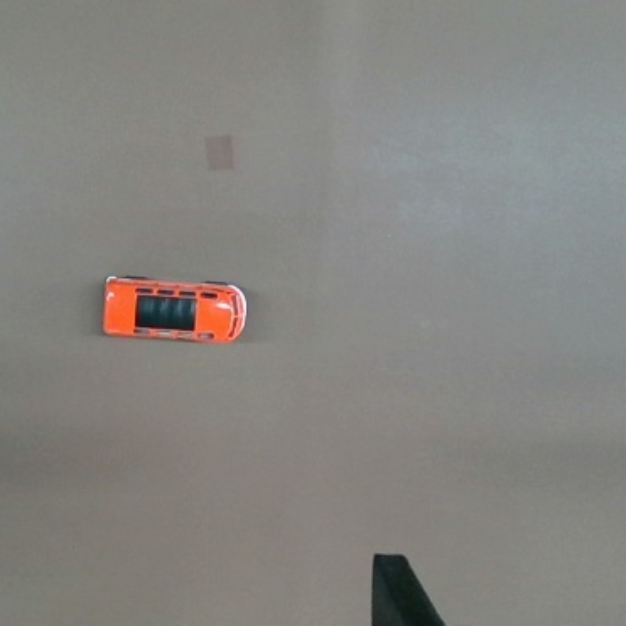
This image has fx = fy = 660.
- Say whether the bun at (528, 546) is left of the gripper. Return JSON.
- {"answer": null}
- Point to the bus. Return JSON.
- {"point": [171, 311]}
